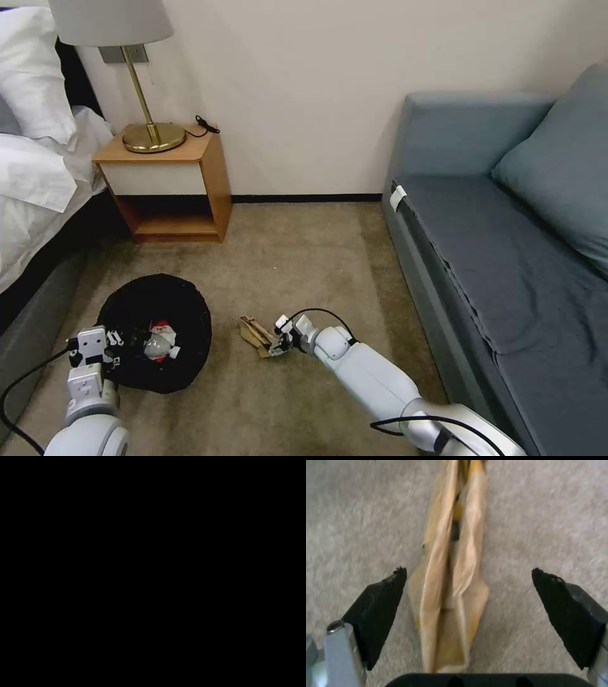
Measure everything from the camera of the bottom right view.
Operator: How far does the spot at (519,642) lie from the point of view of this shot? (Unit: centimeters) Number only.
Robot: 14.9
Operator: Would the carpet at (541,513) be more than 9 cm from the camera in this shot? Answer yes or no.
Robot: yes
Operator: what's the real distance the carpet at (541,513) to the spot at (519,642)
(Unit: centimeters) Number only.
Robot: 13.2
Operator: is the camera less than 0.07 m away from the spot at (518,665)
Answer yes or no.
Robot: no
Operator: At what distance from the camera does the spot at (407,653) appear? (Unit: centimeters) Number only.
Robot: 14.0
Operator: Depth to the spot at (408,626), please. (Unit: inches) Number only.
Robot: 5.8
